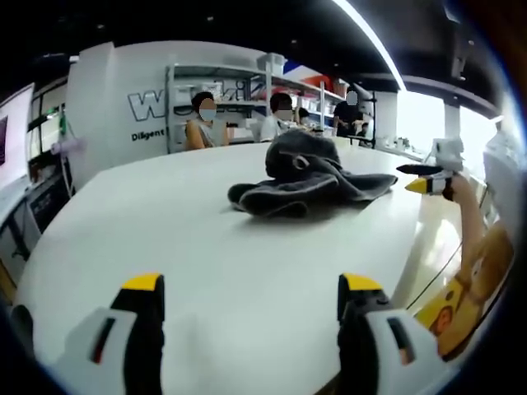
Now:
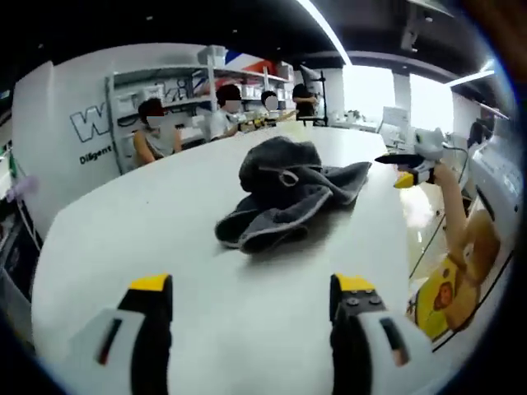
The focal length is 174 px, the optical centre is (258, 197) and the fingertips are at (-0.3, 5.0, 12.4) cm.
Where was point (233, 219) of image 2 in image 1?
[244, 185]
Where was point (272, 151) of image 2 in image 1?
[291, 139]
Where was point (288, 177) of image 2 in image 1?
[300, 161]
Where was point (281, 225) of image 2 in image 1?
[278, 191]
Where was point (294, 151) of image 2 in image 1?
[312, 142]
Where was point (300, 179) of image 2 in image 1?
[310, 165]
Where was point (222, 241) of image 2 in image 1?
[232, 202]
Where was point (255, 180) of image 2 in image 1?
[276, 164]
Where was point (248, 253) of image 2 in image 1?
[249, 212]
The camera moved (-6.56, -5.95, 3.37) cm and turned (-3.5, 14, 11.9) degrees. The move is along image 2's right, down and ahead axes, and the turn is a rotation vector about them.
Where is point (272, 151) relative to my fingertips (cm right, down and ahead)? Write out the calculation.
In image 1: (291, 139)
Lens distortion: small
With the camera's turn undone = (291, 139) rotated by (3.5, -14, -11.9) degrees = (235, 126)
Disparity in x = 235 - 272 = -37 px
Pixels from centre = 235 - 258 = -23 px
Depth = (focal length * move right - pixels from centre * move ahead) / disparity = (174 * (-6.56) - (-23) * 3.37) / (-37) = (-1141.44 - (-77.51)) / (-37) = -1063.93 / (-37) = 28.8 cm
Right of the camera ≈ 2.4 cm
Down from the camera ≈ -7.9 cm
From the fingertips = (right, down, depth) - fingertips = (2.4, -7.9, 28.8) - (-0.3, 5.0, 12.4) = (2.7, -12.9, 16.4) cm
Between the fingers? no
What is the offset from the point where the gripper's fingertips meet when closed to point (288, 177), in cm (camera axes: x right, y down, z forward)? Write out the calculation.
In image 1: (300, 161)
Lens distortion: small
With the camera's turn undone = (300, 161) rotated by (3.5, -14, -11.9) degrees = (248, 147)
Disparity in x = 248 - 288 = -40 px
Pixels from centre = 248 - 258 = -10 px
Depth = (focal length * move right - pixels from centre * move ahead) / disparity = (174 * (-6.56) - (-10) * 3.37) / (-40) = (-1141.44 - (-33.7)) / (-40) = -1107.74 / (-40) = 27.7 cm
Right of the camera = (x - centre x) * depth / focal length = (288 - 258) * 27.7 / 174 = 4.8 cm
Down from the camera = (y - centre y) * depth / focal length = (177 - 197) * 27.7 / 174 = -3.2 cm
From the fingertips = (right, down, depth) - fingertips = (4.8, -3.2, 27.7) - (-0.3, 5.0, 12.4) = (5.1, -8.2, 15.3) cm
Between the fingers? no
